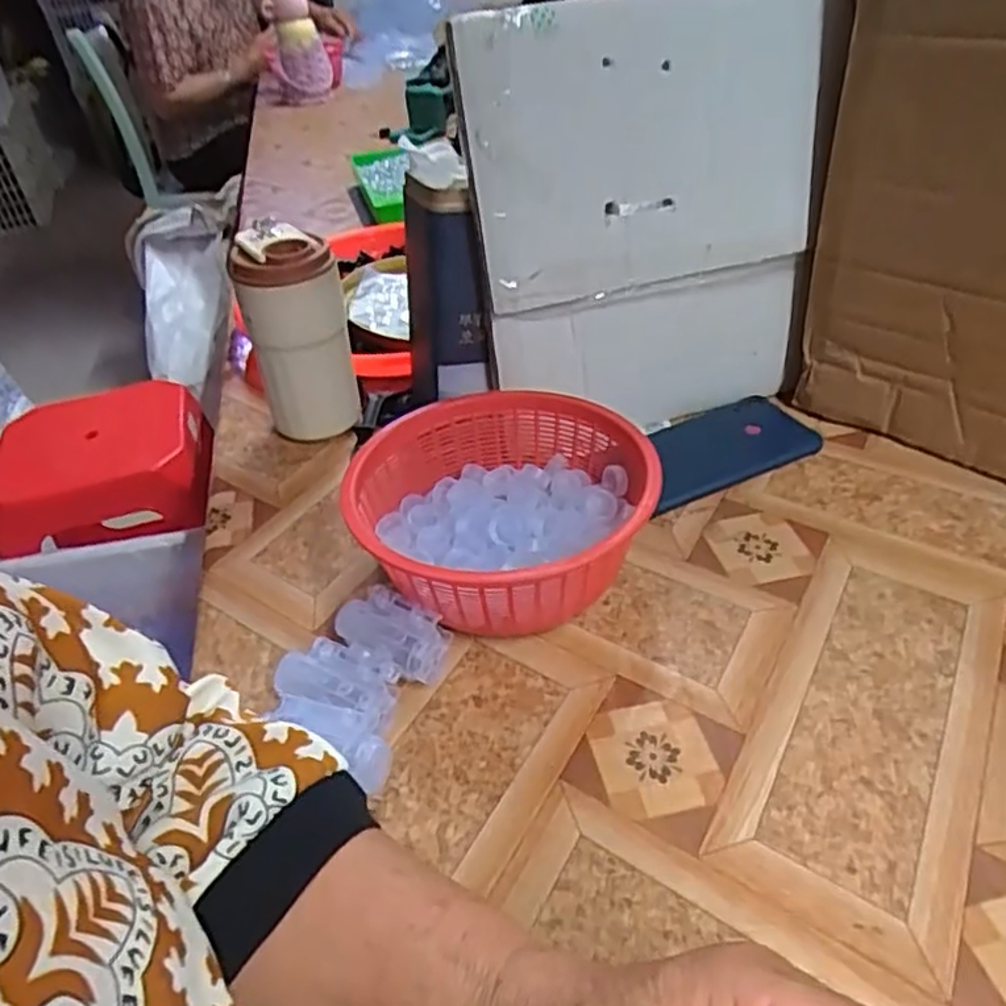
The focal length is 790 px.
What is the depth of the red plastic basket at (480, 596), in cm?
49.3
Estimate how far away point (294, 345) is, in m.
0.586
